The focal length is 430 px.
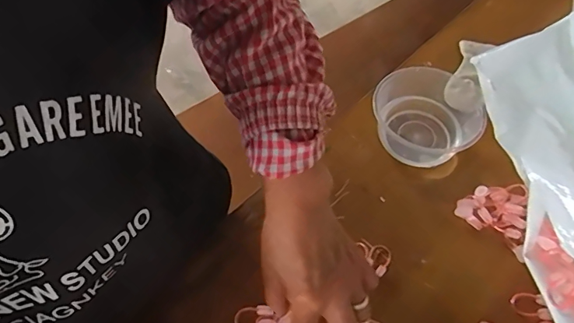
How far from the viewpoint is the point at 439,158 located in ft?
1.524

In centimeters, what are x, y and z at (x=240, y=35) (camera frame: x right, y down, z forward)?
(-3.4, -9.3, 32.0)

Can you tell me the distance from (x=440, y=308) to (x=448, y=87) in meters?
0.261

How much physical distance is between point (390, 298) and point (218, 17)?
0.297 meters

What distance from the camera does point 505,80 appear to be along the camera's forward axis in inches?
15.30

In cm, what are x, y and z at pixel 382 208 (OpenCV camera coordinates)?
(10.3, 5.0, 46.9)

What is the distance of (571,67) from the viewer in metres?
0.378

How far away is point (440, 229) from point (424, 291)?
6.8 cm

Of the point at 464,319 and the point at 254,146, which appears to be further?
the point at 464,319

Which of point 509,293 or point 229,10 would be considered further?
point 509,293

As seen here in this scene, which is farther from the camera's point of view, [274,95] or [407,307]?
[407,307]

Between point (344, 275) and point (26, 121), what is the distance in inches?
10.15

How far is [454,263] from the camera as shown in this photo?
1.425 feet

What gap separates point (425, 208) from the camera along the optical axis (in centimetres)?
46.3

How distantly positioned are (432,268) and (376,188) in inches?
4.02

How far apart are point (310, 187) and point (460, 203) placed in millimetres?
210

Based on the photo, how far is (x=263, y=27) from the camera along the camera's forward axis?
0.308 meters

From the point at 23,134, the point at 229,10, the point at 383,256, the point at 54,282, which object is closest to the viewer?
the point at 23,134

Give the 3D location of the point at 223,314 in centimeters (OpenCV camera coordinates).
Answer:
(-5.9, 14.1, 40.2)

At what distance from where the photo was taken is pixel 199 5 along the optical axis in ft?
0.975

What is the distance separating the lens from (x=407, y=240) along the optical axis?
0.446 m

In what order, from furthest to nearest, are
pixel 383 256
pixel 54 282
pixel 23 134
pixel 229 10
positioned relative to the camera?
pixel 383 256
pixel 229 10
pixel 54 282
pixel 23 134

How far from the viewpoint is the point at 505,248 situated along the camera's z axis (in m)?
0.441
